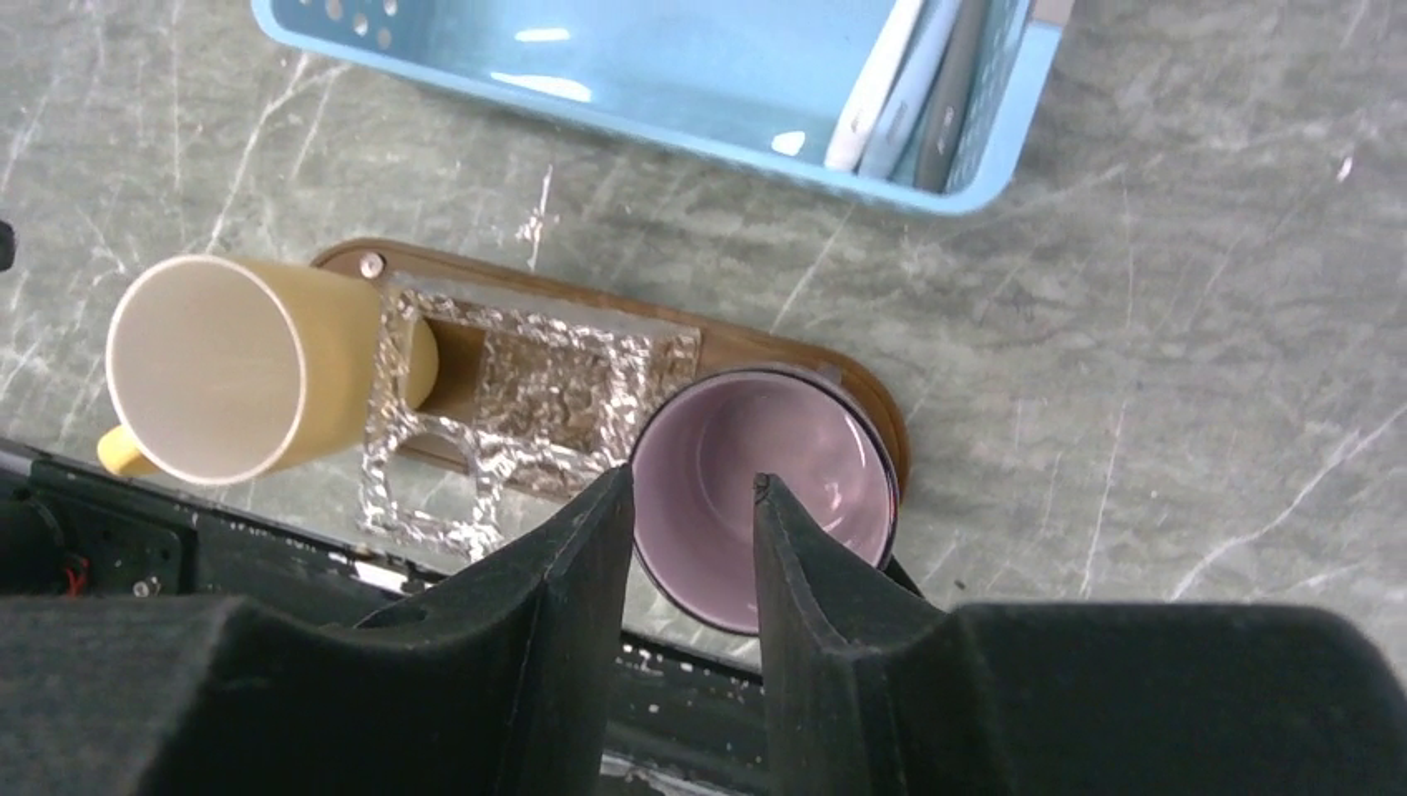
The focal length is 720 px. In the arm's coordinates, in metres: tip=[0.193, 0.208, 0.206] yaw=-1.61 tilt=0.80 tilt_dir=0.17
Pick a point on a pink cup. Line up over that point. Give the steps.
Pink cup: at (764, 418)
Going straight down, the gripper lands at: (785, 406)
Error right in the picture ≈ -0.009 m
Error up in the picture ≈ -0.005 m
Picture right, in the arm's axes = (cos(yaw), sin(yaw)) = (cos(-1.61), sin(-1.61)) = (-0.039, -0.999)
Picture up, in the arm's axes = (-sin(yaw), cos(yaw)) = (0.999, -0.039)
Move = error right · picture right + error up · picture up = -0.009 · (-0.039, -0.999) + (-0.005) · (0.999, -0.039) = (-0.005, 0.009) m
Goal = tip + move = (0.193, 0.208) + (-0.005, 0.009) = (0.188, 0.217) m
Length of the move = √((-0.005)² + 0.009²) = 0.010 m
Already lined up (within 0.02 m)? 0.010 < 0.02, so yes
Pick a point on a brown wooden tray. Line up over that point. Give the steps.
Brown wooden tray: at (735, 347)
Going straight down, the gripper lands at: (785, 406)
Error right in the picture ≈ -0.023 m
Error up in the picture ≈ 0.024 m
Picture right, in the arm's axes = (cos(yaw), sin(yaw)) = (cos(-1.61), sin(-1.61)) = (-0.039, -0.999)
Picture up, in the arm's axes = (-sin(yaw), cos(yaw)) = (0.999, -0.039)
Move = error right · picture right + error up · picture up = -0.023 · (-0.039, -0.999) + 0.024 · (0.999, -0.039) = (0.025, 0.022) m
Goal = tip + move = (0.193, 0.208) + (0.025, 0.022) = (0.218, 0.230) m
Length of the move = √(0.025² + 0.022²) = 0.033 m
Already lined up (within 0.02 m)? 0.033 ≥ 0.02, so no
